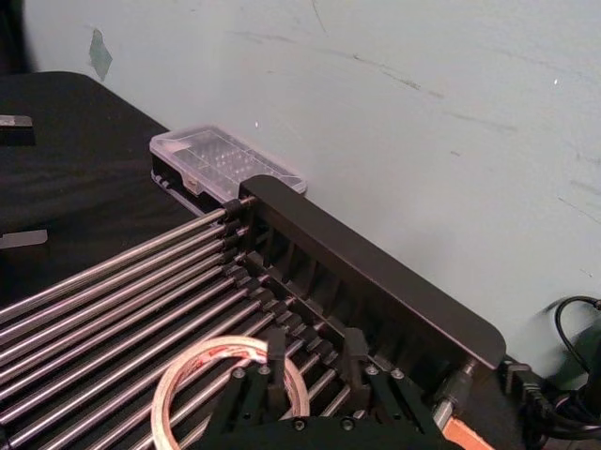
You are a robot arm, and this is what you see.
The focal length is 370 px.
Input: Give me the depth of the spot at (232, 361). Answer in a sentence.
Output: The camera is separated from the spot at (232, 361) by 26.0 centimeters.
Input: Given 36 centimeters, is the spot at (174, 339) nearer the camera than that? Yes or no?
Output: Yes.
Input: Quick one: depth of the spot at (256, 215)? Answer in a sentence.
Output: Measured from the camera, the spot at (256, 215) is 30.1 centimeters away.
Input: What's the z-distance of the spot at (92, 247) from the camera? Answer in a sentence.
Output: In this image, the depth of the spot at (92, 247) is roughly 33.6 centimeters.
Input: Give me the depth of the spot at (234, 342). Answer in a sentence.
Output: The scene depth at the spot at (234, 342) is 25.5 centimeters.
